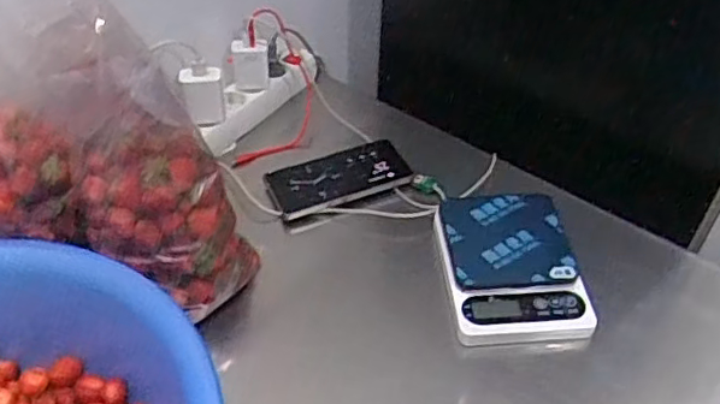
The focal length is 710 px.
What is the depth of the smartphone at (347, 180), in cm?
84.5
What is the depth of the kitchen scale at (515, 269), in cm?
74.3
